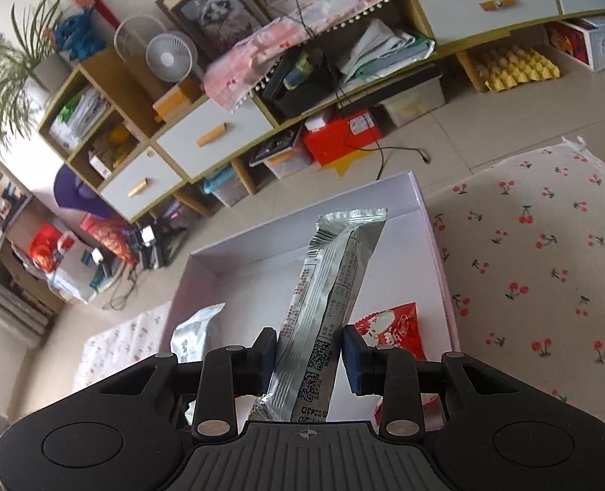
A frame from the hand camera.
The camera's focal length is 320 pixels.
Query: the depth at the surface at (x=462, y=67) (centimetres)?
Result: 86.9 centimetres
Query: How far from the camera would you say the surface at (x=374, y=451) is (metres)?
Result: 0.049 metres
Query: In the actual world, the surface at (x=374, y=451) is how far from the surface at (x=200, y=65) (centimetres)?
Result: 119.9 centimetres
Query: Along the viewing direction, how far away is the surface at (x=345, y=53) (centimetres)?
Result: 84.3 centimetres
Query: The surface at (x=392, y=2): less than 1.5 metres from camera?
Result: yes
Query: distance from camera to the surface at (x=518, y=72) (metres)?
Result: 0.751 metres
